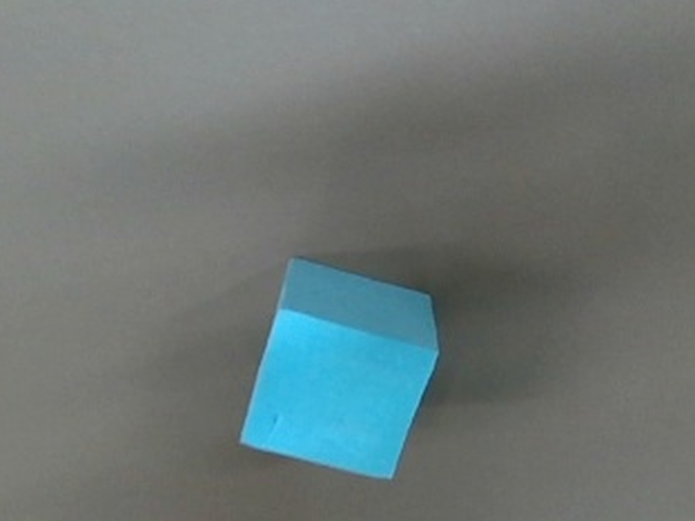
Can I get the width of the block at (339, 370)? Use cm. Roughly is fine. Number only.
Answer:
6
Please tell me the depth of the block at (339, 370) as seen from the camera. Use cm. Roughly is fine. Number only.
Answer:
32
